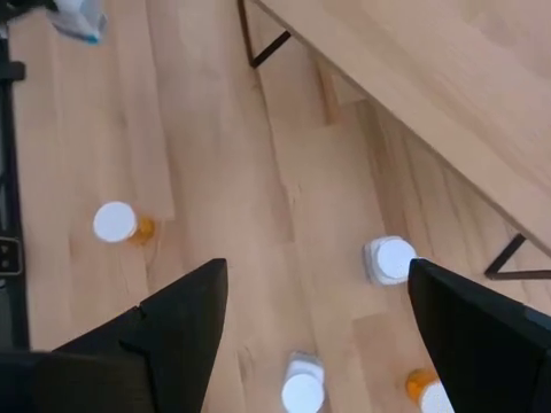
please estimate depth for the point at (102, 72)
Give it in centimetres. 51.4 cm
Need the farther of the point at (342, 374) and the point at (196, 87) from the camera. the point at (196, 87)
Is the point at (64, 194) more distant from the camera than 30 cm? Reply YES or NO. YES
the point at (242, 364) further than 60 cm from cam
Reply YES or NO. NO
Compute the depth of the point at (78, 327) in camera coordinates. Give it in centimetres. 44.8 cm
Please tell me the depth of the point at (130, 192) as seen from the camera. Give it in centimetres. 47.8 cm
What's the 3D distance the point at (196, 87) to the point at (102, 72) (centimetres)? 13.3 cm
